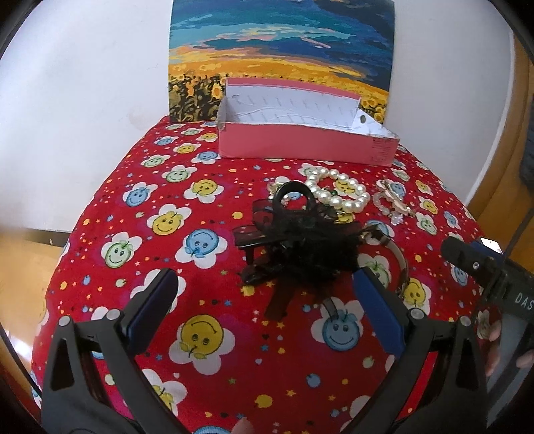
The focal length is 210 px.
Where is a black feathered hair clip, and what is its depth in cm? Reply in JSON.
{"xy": [308, 249], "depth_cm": 12.2}
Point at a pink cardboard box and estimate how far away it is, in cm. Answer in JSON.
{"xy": [266, 118], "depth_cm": 37.4}
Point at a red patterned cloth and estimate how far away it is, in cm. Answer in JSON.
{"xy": [169, 207], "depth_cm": 18.1}
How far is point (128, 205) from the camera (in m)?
0.18
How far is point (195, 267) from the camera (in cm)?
13.8
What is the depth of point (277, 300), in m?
0.12
